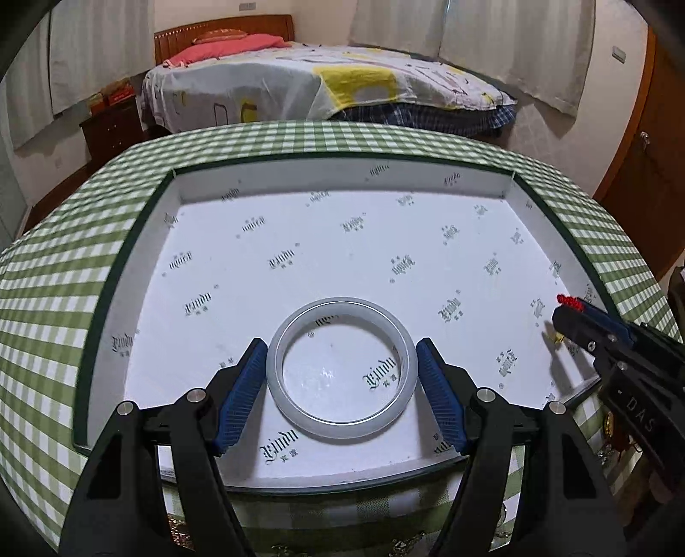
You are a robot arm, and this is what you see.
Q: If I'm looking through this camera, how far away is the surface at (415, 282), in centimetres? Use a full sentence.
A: The depth of the surface at (415, 282) is 16.0 centimetres.
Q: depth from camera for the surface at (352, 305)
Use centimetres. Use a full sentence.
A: The camera sees the surface at (352, 305) at a depth of 13.7 centimetres.
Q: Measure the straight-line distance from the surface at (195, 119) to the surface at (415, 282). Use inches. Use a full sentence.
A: A string stretched from the surface at (195, 119) to the surface at (415, 282) would measure 40.5 inches.
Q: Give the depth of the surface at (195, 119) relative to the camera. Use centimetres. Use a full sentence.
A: The range from the camera to the surface at (195, 119) is 75.0 centimetres.
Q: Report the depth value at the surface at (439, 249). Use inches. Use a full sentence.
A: Along the camera's viewing axis, the surface at (439, 249) is 7.1 inches out.
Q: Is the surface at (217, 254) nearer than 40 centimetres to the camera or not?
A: Yes.
